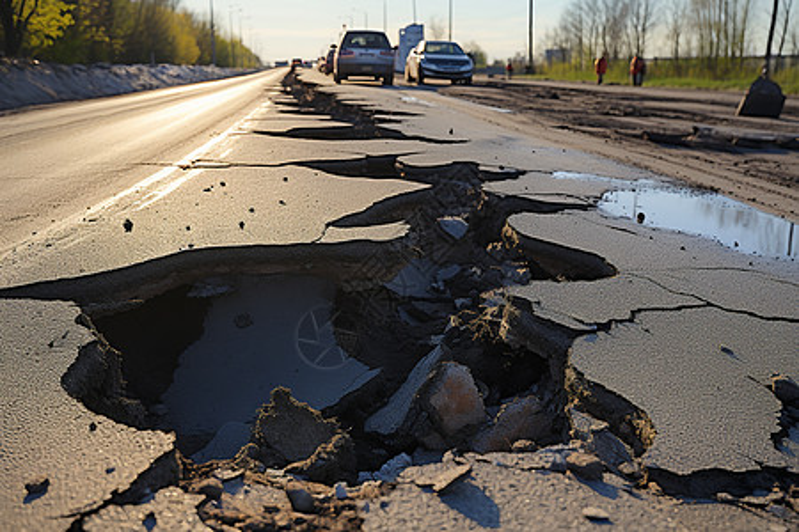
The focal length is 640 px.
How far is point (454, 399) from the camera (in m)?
2.086
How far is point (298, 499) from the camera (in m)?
1.457
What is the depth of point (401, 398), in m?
2.383
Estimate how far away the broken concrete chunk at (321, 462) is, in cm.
181.4
